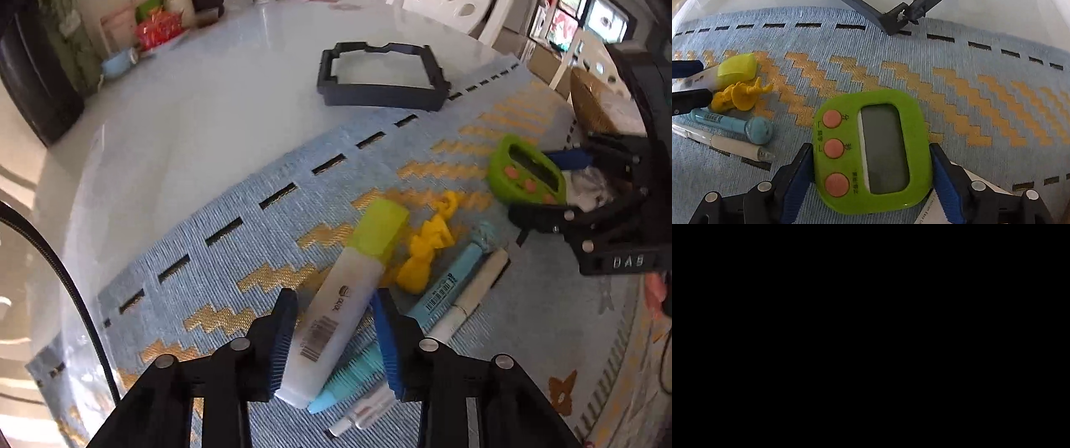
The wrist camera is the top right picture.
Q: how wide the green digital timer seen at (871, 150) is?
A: About 6.2 centimetres, judging by the image.
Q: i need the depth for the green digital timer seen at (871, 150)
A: Its depth is about 10.3 centimetres.
